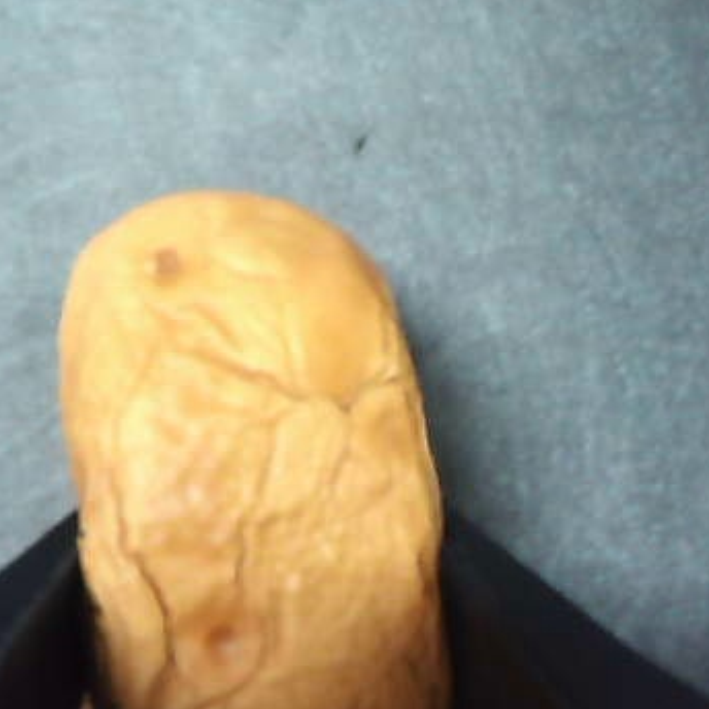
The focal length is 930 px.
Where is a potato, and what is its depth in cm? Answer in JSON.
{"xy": [231, 361], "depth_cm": 10.4}
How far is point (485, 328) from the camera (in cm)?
15.9
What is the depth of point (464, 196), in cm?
16.6
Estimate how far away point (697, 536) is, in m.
0.151
